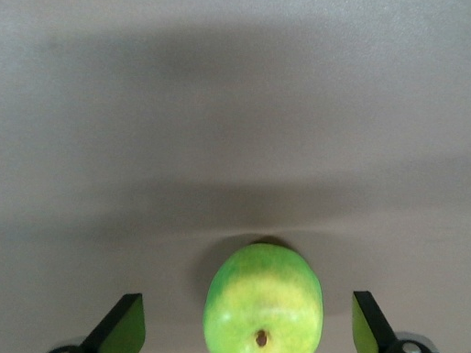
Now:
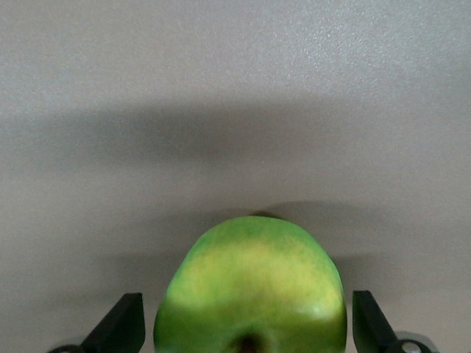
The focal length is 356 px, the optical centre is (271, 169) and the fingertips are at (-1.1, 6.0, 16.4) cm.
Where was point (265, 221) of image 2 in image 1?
[272, 253]
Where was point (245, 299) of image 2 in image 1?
[261, 311]
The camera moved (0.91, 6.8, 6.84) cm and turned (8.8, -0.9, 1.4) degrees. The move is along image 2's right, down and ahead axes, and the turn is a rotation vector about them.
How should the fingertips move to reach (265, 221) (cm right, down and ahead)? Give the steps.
Match in image 1: (272, 253)
Lens distortion: small
With the camera's turn undone = (272, 253) rotated by (-8.8, 0.9, -1.4) degrees = (281, 313)
Disparity in y = 313 - 221 = 92 px
Pixels from centre = 313 - 169 = 144 px
Depth = (focal length · move down - pixels from centre · move ahead) / disparity = (356 · 6.8 - 144 · 6.84) / 92 = (2420.8 - 984.96) / 92 = 1435.84 / 92 = 15.6 cm
Right of the camera = (x - centre x) · depth / focal length = (265 - 271) · 15.6 / 356 = -0.3 cm
Down from the camera = (y - centre y) · depth / focal length = (221 - 169) · 15.6 / 356 = 2.3 cm
From the fingertips = (right, down, depth) - fingertips = (-0.3, 2.3, 15.6) - (-1.1, 6.0, 16.4) = (0.8, -3.7, -0.8) cm
Between the fingers? no
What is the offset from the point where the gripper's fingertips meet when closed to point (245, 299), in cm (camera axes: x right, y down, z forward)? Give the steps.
Match in image 1: (261, 311)
Lens distortion: small
With the camera's turn undone = (261, 311) rotated by (-8.8, 0.9, -1.4) degrees = (270, 379)
Disparity in y = 379 - 299 = 80 px
Pixels from centre = 379 - 169 = 210 px
Depth = (focal length · move down - pixels from centre · move ahead) / disparity = (356 · 6.8 - 210 · 6.84) / 80 = (2420.8 - 1436.4) / 80 = 984.4 / 80 = 12.3 cm
Right of the camera = (x - centre x) · depth / focal length = (245 - 271) · 12.3 / 356 = -0.9 cm
Down from the camera = (y - centre y) · depth / focal length = (299 - 169) · 12.3 / 356 = 4.5 cm
From the fingertips = (right, down, depth) - fingertips = (-0.9, 4.5, 12.3) - (-1.1, 6.0, 16.4) = (0.2, -1.5, -4.1) cm
Between the fingers? no
